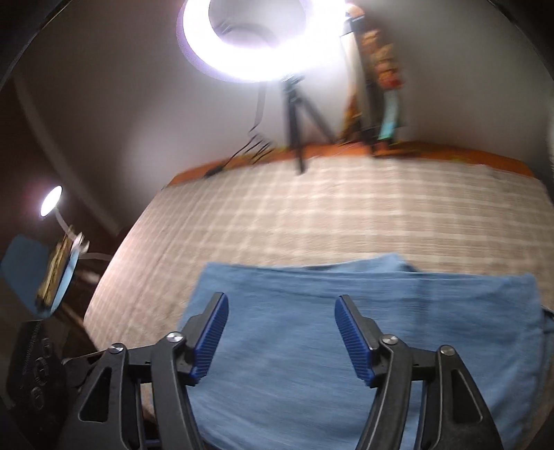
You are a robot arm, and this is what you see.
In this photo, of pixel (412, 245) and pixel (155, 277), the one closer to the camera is pixel (412, 245).
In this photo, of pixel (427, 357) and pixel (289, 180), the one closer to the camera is pixel (427, 357).
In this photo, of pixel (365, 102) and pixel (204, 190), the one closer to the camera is pixel (365, 102).
